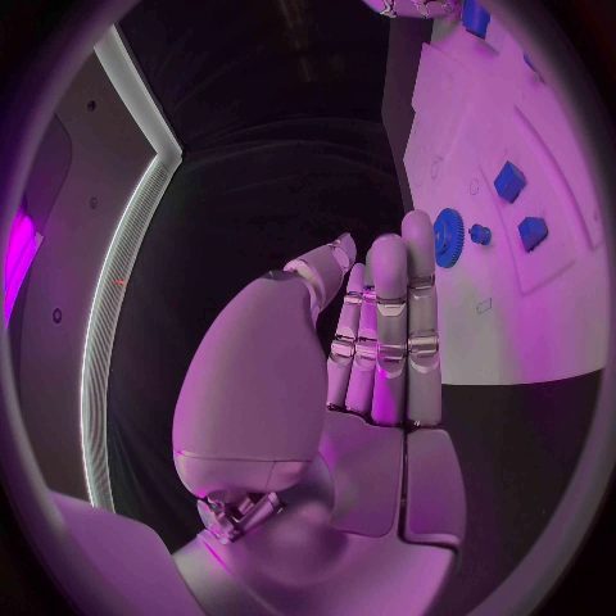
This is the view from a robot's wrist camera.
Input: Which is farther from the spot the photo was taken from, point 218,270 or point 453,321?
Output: point 218,270
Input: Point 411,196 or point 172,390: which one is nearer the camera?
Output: point 411,196
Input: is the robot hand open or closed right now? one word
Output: Open
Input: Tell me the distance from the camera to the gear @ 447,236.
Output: 158 millimeters
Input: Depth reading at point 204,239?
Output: 787 millimeters
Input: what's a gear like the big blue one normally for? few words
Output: Transmitting rotation between shafts
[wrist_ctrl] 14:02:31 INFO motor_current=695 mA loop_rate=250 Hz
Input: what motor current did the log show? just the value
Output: 695 mA
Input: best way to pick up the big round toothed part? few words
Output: Grip lightly by its rim
